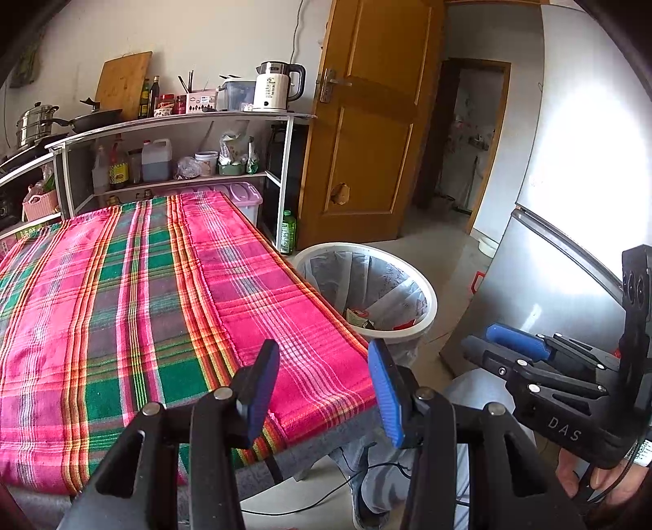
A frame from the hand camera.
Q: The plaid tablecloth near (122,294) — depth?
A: approx. 218 mm
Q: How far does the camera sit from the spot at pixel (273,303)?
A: approx. 252 mm
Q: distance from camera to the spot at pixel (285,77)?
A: approx. 753 mm
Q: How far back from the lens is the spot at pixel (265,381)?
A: approx. 89 mm
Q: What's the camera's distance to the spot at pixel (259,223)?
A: approx. 1496 mm
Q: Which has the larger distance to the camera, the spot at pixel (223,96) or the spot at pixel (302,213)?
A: the spot at pixel (302,213)
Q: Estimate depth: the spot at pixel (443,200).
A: approx. 2862 mm
